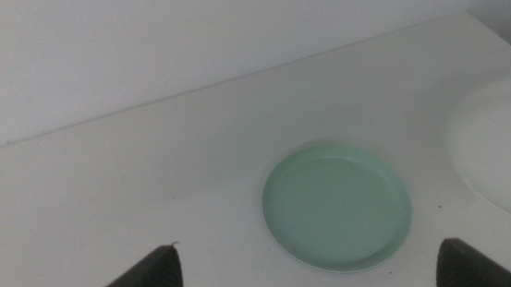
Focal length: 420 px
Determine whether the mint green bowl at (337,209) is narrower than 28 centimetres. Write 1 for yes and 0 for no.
1
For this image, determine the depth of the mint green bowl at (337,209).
Around 52.9 centimetres.
